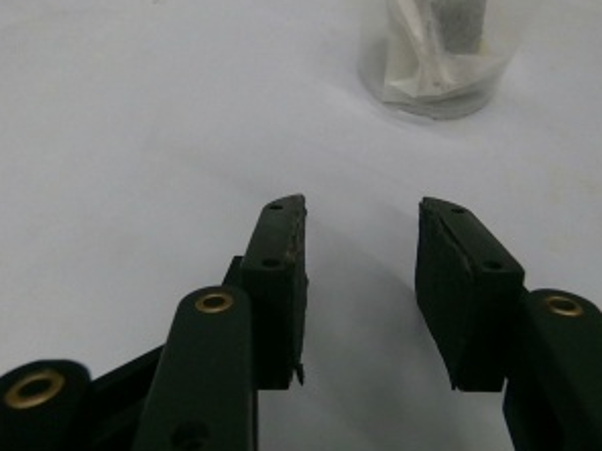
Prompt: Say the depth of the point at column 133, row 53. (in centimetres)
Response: It's roughly 16.3 centimetres from the lens.

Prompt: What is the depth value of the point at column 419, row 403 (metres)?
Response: It's 0.099 metres away.

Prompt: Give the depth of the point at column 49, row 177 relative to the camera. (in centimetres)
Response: 13.4 centimetres from the camera.

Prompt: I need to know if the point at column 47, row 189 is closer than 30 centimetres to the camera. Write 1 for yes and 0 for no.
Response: 1

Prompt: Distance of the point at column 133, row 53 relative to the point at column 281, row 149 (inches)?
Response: About 2.8 inches apart.

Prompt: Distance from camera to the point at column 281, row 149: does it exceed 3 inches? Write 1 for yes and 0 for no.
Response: 1

